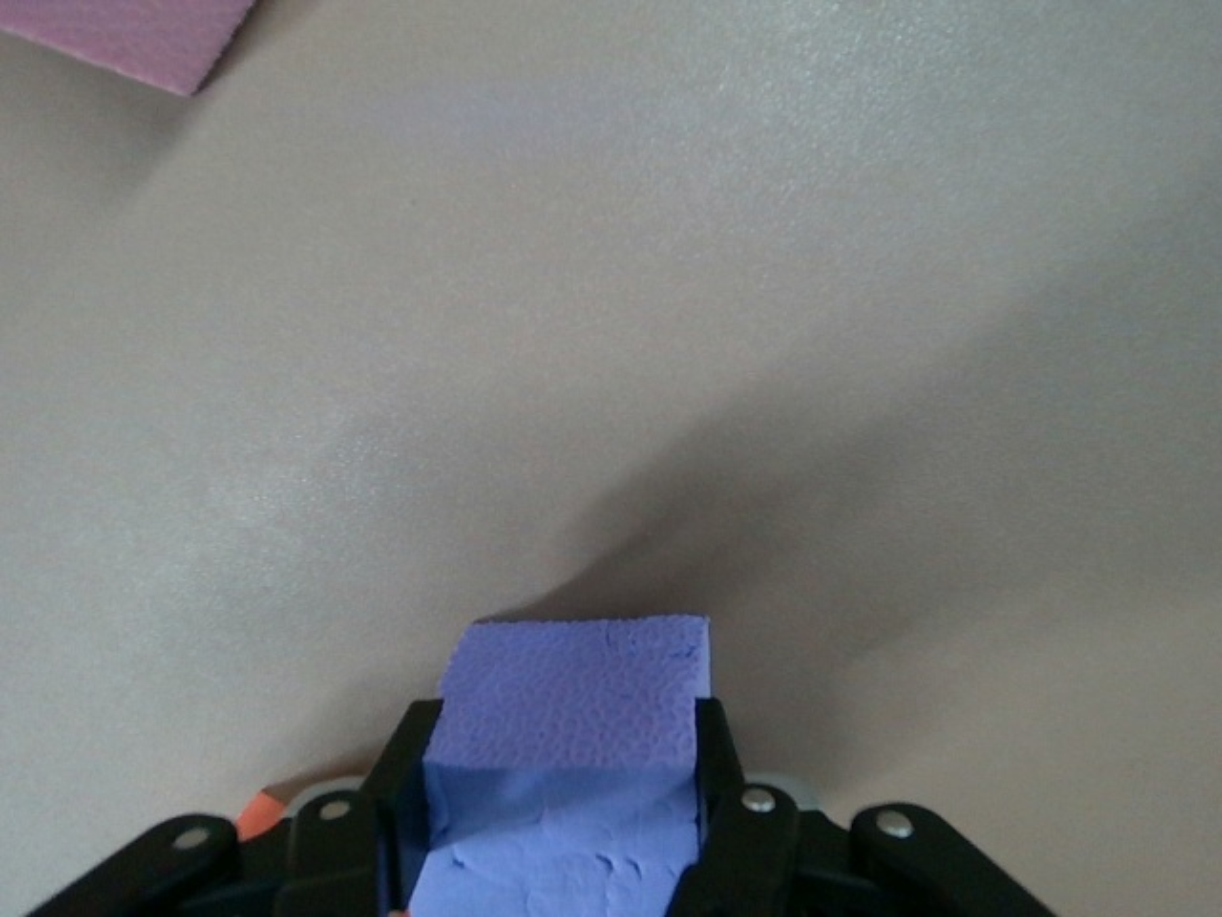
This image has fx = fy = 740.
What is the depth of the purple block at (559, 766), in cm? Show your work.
True size ≈ 4.8 cm
Endpoints: (426, 766), (694, 766)
Size in pixels = 694 - 426 = 268 px
Depth = focal length * true size / size in pixels = 740 * 4.8 / 268 = 13.3 cm
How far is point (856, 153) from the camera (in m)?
0.152
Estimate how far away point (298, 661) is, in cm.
19.4
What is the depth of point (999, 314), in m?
0.156
